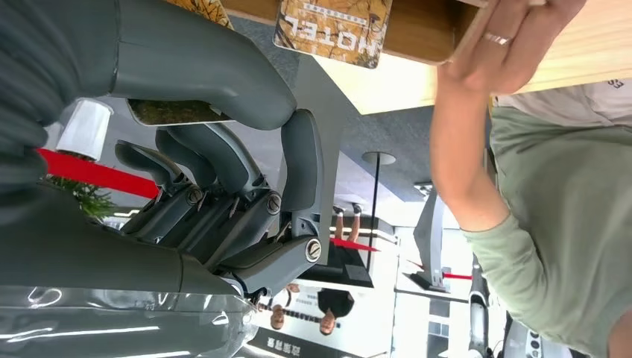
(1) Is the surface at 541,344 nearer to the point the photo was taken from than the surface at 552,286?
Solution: no
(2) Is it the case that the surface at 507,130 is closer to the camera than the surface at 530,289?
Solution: no
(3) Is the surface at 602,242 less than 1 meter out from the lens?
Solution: yes
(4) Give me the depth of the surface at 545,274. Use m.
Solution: 0.507 meters
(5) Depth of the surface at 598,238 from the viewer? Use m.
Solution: 0.482 meters
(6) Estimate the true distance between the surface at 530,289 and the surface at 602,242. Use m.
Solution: 0.124 meters
